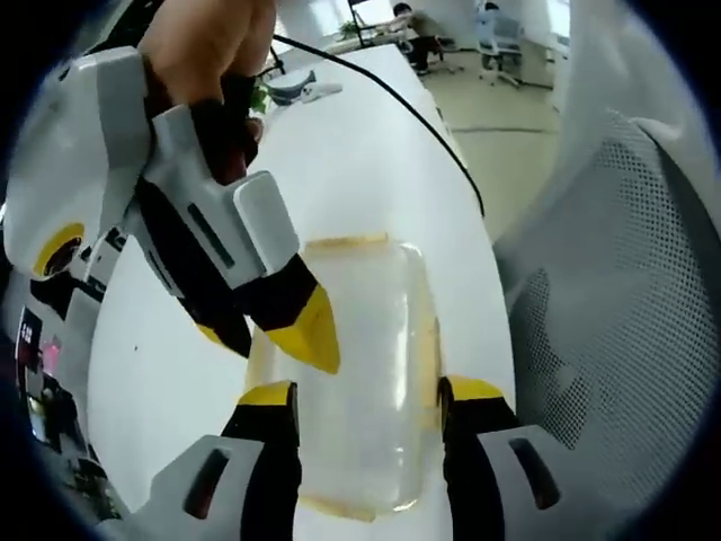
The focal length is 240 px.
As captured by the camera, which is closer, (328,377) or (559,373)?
(559,373)

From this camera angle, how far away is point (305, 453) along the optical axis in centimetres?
16.0

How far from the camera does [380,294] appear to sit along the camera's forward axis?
220mm

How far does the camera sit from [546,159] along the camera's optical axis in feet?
4.102

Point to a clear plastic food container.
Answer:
(361, 338)

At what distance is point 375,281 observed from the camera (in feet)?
0.746

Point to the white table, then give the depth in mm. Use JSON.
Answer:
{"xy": [338, 159], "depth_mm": 348}

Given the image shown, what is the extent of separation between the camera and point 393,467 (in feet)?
0.464

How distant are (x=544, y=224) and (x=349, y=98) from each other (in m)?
0.572

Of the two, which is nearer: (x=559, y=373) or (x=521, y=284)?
(x=559, y=373)

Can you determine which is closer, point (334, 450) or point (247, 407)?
point (247, 407)

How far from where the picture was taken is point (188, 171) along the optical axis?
50 millimetres

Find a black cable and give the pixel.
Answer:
(416,114)

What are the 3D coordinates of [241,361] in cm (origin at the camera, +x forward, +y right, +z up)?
(22.0, -13.5, -9.7)

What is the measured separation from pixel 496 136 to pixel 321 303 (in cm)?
203.5

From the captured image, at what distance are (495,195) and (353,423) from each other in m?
1.418

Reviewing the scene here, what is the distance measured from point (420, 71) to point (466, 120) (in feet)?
4.870

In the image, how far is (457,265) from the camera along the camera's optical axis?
0.214 m

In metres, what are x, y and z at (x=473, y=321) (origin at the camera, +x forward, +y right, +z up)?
(0.185, 0.091, -0.043)

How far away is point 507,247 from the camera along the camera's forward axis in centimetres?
20.1

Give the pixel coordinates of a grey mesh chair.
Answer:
[608, 338]
